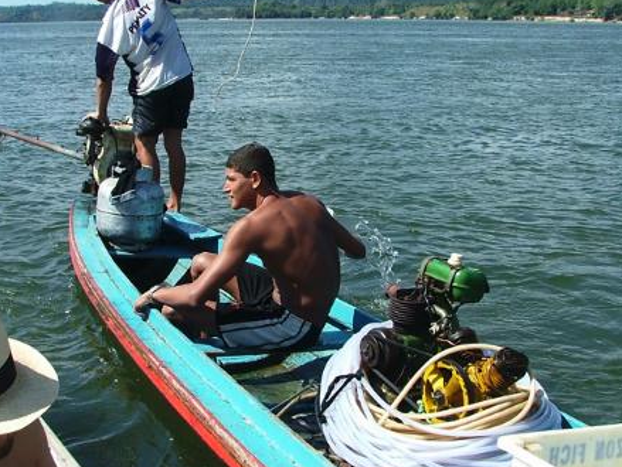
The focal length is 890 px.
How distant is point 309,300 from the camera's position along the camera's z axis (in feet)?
17.4

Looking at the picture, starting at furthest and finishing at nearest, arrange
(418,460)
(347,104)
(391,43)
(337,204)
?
1. (391,43)
2. (347,104)
3. (337,204)
4. (418,460)

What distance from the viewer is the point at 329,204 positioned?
40.9 ft

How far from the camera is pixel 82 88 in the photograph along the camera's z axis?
89.5 ft

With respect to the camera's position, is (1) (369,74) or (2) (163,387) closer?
(2) (163,387)

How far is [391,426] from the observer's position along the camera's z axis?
4008 mm

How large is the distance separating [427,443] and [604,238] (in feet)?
24.1

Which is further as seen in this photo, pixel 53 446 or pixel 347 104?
pixel 347 104

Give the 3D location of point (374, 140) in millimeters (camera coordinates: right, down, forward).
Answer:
(1256, -1828, 17525)

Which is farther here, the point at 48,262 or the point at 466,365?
the point at 48,262

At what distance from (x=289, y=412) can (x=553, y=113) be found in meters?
17.2

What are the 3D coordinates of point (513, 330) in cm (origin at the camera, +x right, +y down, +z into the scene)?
(177, 85, 775)

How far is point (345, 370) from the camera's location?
4.43 m

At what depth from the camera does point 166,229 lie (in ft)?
27.0

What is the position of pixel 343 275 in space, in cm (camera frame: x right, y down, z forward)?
(33, 43, 912)

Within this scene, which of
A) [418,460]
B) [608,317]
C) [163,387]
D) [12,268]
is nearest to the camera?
[418,460]

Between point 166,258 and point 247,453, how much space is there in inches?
141

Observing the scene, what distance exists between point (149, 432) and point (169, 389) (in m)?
0.71

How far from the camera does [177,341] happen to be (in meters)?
5.53

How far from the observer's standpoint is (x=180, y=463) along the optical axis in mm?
5662

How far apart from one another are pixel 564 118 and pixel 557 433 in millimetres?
17967

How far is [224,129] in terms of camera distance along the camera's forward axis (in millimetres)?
18858

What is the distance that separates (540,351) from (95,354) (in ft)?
12.1
